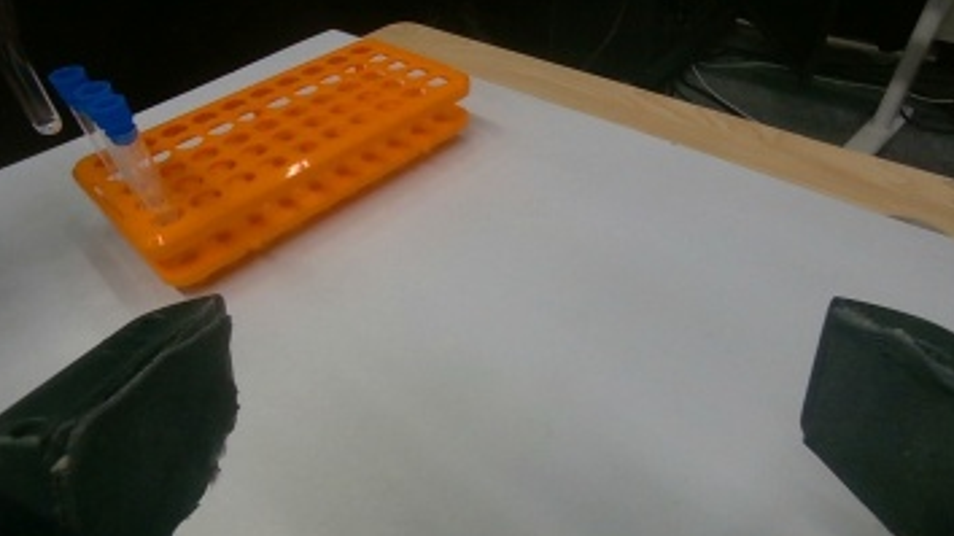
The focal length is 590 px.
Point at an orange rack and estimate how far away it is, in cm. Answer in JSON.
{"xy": [289, 144], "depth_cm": 36.4}
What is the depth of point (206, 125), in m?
0.39
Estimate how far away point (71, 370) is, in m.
0.06
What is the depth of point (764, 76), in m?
1.76
